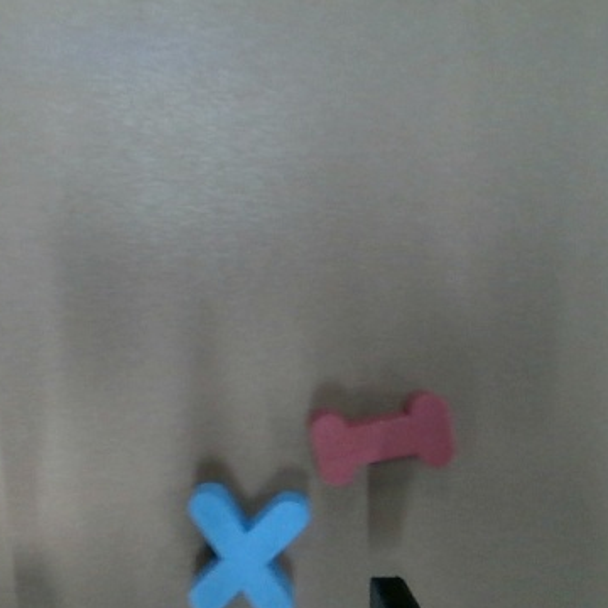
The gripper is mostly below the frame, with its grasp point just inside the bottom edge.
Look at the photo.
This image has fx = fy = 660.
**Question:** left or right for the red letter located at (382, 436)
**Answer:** For alignment with the red letter located at (382, 436), the direction of travel is right.

